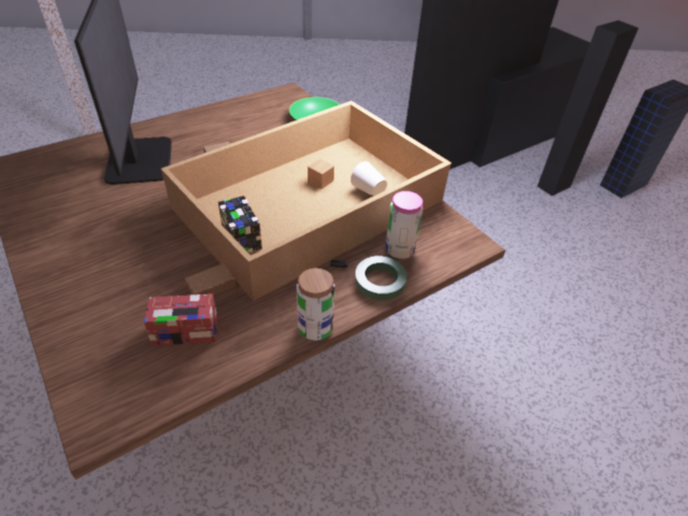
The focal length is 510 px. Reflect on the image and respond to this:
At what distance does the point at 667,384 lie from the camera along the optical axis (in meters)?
1.755

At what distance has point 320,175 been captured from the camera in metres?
1.378

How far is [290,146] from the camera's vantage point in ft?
4.800

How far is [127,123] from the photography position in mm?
1342

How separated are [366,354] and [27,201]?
3.661 feet

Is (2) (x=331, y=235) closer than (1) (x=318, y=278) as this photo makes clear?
No

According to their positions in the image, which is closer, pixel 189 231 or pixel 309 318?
pixel 309 318

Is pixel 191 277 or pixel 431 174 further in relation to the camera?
pixel 431 174

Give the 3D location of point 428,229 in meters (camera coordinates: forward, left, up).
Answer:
(1.310, -0.215, 0.073)

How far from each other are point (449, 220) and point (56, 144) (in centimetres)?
116.2

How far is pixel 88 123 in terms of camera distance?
8.367 feet

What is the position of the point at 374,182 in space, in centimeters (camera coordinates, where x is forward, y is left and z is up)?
(134.0, -8.0, 19.7)

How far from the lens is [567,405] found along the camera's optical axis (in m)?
1.680

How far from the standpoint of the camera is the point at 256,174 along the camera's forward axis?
144.0 centimetres

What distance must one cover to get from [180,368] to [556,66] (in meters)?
2.317

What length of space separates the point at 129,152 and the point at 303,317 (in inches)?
30.60

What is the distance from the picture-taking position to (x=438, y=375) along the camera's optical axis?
1742 mm
